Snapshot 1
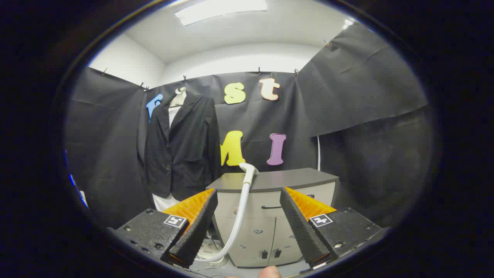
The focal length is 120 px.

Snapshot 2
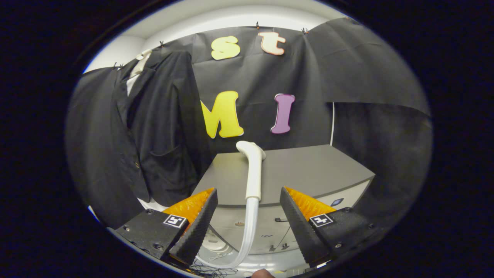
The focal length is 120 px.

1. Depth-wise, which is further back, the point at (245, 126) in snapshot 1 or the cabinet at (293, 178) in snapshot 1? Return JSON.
{"result": "point at (245, 126) in snapshot 1"}
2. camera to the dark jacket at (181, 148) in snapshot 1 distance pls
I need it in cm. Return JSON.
{"result_cm": 51.2}
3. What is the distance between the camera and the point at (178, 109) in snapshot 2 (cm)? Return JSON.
{"result_cm": 28.5}
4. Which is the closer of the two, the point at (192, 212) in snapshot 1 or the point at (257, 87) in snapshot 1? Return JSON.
{"result": "point at (192, 212) in snapshot 1"}
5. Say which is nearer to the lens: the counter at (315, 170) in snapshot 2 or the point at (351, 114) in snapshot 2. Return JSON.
{"result": "counter at (315, 170) in snapshot 2"}
